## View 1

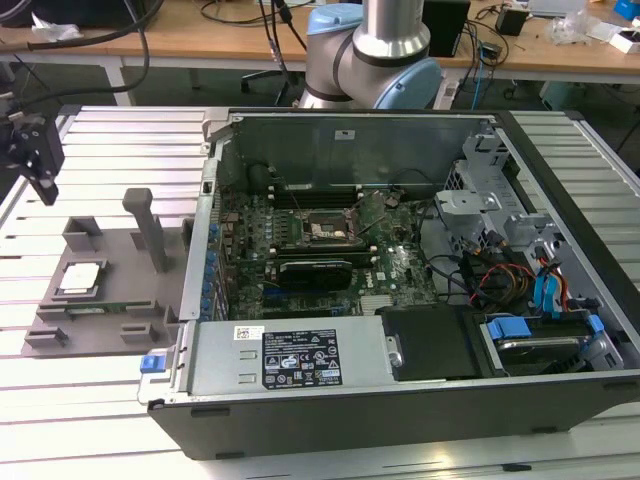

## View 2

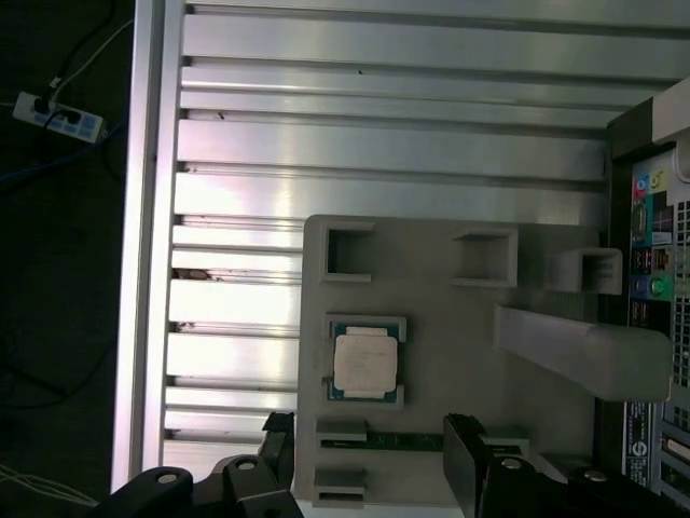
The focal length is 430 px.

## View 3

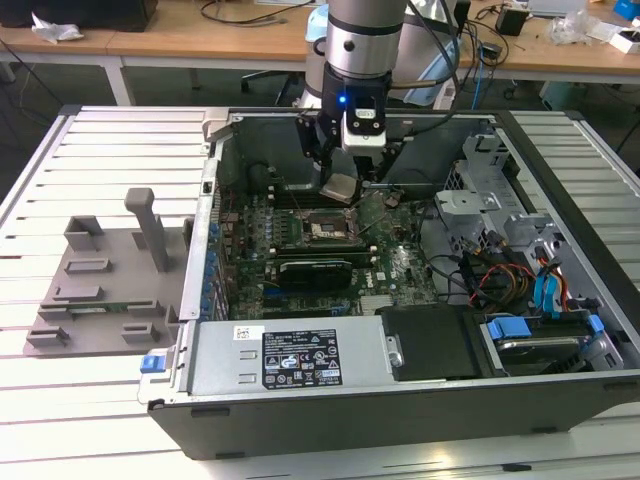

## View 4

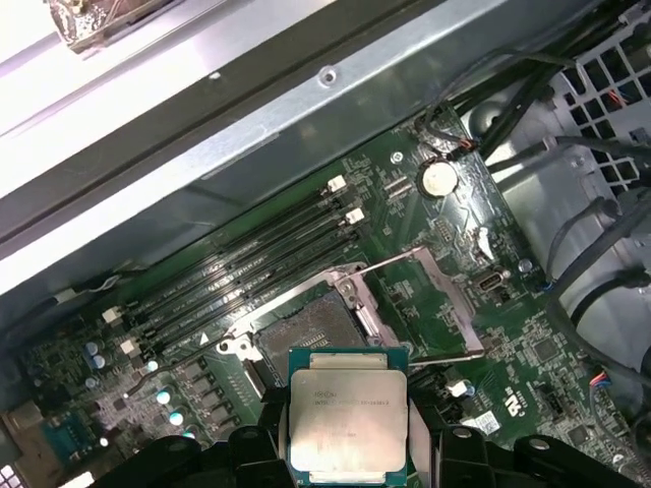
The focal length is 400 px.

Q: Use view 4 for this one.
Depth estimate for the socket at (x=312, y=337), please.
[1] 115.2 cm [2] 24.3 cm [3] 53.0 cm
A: 2
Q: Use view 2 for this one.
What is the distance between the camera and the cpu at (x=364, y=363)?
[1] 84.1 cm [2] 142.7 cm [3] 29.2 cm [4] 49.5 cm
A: 3
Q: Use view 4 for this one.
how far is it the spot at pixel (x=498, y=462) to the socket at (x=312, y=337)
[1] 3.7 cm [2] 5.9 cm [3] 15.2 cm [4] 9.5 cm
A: 3
